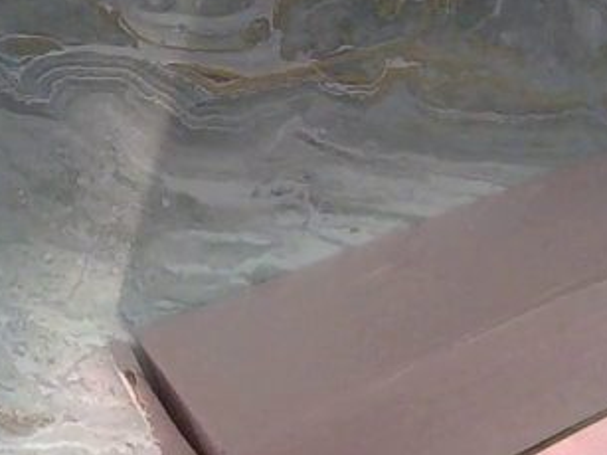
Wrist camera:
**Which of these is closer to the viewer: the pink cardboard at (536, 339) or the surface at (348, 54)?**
pink cardboard at (536, 339)

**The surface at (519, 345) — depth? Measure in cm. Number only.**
13.1

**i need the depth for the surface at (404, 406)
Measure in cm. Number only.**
12.1

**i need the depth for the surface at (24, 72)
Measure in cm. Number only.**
21.3

